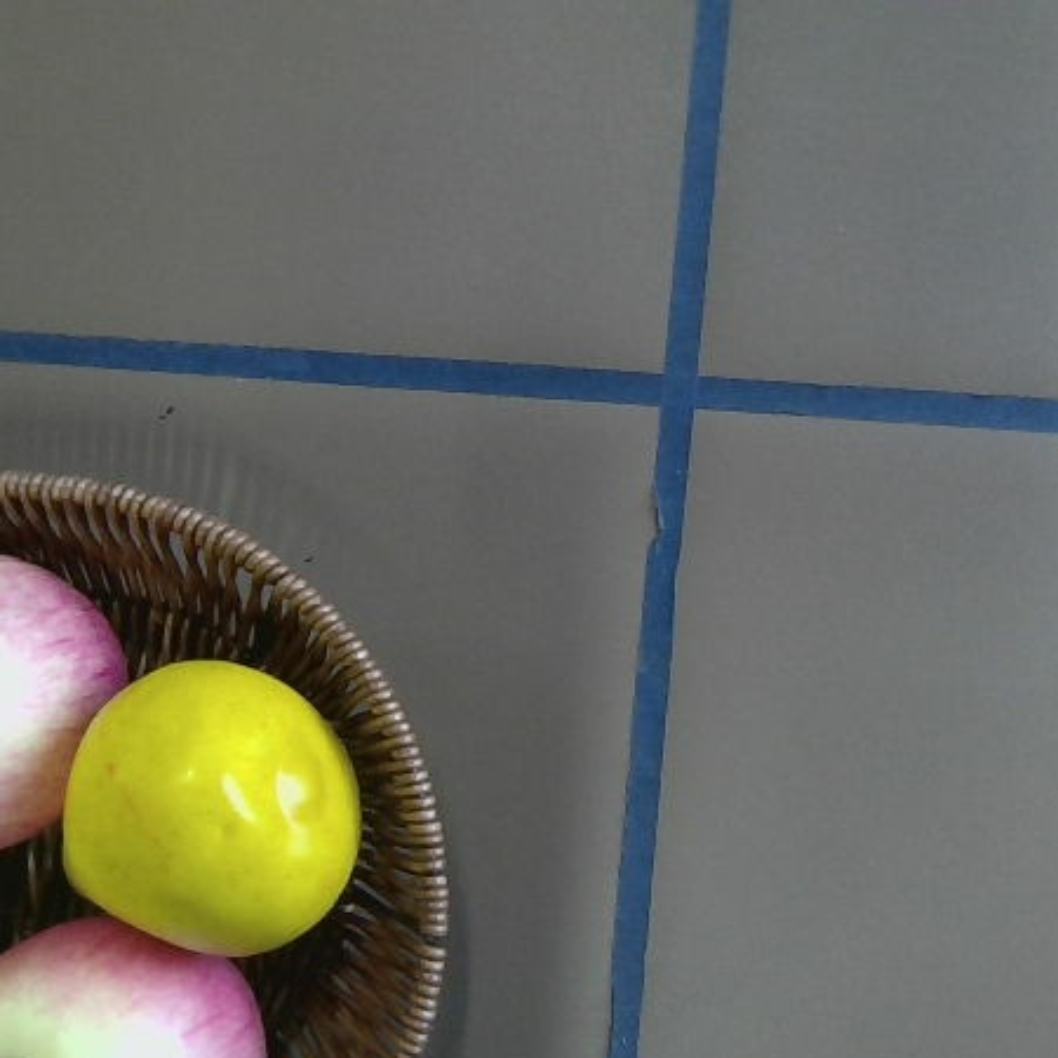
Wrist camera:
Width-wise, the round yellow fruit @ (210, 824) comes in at 3 in.
